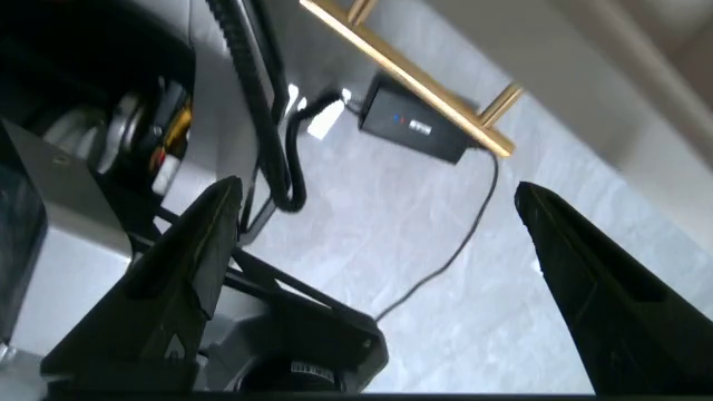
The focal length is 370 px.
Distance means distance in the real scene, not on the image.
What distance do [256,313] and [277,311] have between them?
0.016 metres

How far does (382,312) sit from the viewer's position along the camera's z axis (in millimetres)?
1109

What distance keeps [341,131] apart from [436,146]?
0.192 m

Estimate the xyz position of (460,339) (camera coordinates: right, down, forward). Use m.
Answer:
(0.347, 0.451, 1.168)

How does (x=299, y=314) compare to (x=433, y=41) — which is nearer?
(x=299, y=314)

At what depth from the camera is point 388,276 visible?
39.32 inches

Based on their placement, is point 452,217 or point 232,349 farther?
point 452,217

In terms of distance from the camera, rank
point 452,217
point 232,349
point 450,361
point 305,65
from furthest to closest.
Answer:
1. point 450,361
2. point 452,217
3. point 305,65
4. point 232,349

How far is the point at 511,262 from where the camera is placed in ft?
3.041

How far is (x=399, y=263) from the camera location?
961 millimetres

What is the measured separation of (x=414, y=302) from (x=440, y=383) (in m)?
0.542

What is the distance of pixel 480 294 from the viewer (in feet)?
3.341

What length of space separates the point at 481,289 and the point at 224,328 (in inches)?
34.15

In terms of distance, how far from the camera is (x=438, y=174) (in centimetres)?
78.2

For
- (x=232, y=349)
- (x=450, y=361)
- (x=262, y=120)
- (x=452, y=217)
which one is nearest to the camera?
(x=232, y=349)

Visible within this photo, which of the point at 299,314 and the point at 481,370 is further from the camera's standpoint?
the point at 481,370

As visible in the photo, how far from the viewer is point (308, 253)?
3.117 feet

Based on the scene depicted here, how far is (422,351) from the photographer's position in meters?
1.226

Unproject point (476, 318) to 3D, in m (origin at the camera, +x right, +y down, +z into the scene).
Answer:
(0.370, 0.356, 1.088)

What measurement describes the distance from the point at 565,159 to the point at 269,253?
0.725 meters

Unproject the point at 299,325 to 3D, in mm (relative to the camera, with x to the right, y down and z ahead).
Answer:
(-42, 97, 278)

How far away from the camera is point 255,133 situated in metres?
0.463

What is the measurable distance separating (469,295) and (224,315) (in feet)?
2.896
